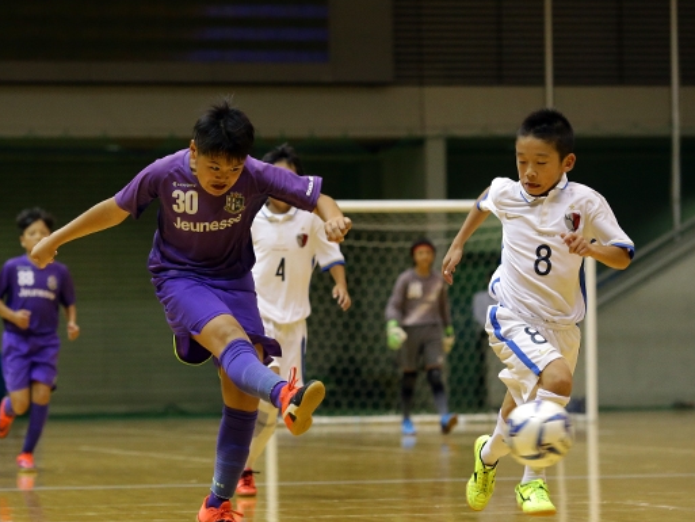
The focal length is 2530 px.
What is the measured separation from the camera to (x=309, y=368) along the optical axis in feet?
117

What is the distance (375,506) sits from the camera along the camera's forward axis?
42.0 feet

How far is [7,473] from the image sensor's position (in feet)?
57.8

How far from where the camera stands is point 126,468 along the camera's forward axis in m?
18.3

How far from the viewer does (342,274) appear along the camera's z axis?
14.9 meters

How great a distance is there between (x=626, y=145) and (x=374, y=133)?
22.4 feet

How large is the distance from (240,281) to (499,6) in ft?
87.4

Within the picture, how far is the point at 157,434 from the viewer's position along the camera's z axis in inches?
1077

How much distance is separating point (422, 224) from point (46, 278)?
1607 cm

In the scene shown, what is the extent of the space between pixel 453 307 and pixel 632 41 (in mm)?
5443

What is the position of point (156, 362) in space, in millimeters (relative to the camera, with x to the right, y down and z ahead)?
(-2908, 1547, 38539)

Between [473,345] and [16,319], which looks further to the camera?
[473,345]

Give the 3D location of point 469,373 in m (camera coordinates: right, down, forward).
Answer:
(1.62, 1.49, 33.64)

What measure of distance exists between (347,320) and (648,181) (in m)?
9.27

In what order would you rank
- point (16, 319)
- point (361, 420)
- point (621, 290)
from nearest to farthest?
1. point (16, 319)
2. point (361, 420)
3. point (621, 290)

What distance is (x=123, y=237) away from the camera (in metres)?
39.1

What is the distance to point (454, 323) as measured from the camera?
1343 inches

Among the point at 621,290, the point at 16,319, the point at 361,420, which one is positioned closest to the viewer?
the point at 16,319

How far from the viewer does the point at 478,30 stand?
36.4m

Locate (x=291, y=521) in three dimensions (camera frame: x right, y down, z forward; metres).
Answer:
(-0.25, 1.19, 11.62)

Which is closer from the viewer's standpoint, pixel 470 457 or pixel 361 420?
pixel 470 457

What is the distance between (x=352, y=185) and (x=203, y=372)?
14.0ft

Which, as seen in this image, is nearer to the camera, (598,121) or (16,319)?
(16,319)
